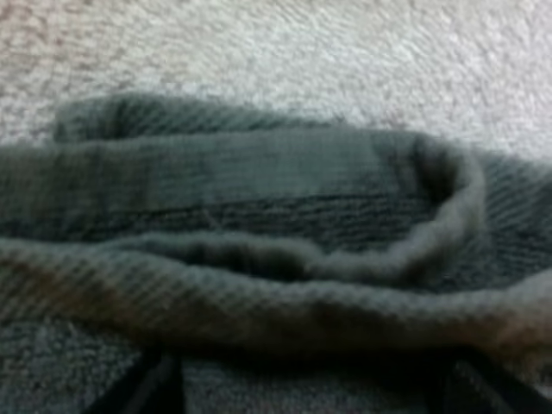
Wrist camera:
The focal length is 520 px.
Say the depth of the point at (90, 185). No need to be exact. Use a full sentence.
The z-distance from the camera to the point at (90, 185) is 10 cm.
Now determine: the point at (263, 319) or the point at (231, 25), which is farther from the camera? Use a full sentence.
Comparing the point at (263, 319) with the point at (231, 25), the object at greater depth is the point at (231, 25).
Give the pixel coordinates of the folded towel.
(276, 258)
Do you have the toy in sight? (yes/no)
No
